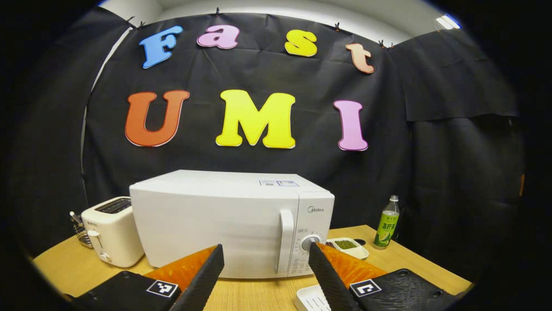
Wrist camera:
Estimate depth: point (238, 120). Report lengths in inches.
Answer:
Close to 29.6 inches.
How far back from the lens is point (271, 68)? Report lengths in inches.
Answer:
That's 31.4 inches.
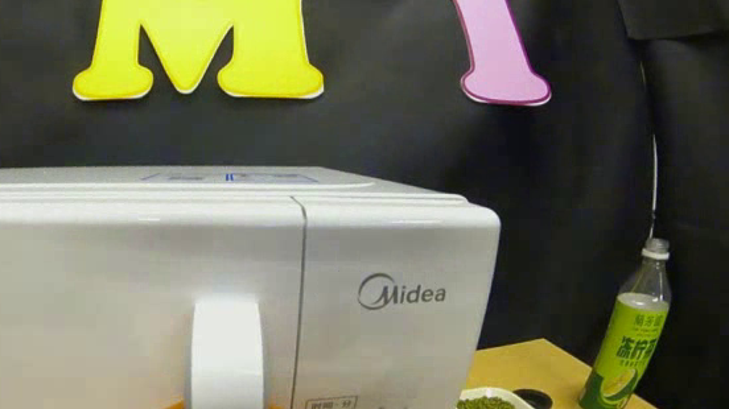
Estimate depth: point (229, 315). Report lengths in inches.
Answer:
Close to 4.3 inches.
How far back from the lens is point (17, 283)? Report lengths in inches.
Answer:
That's 3.5 inches.
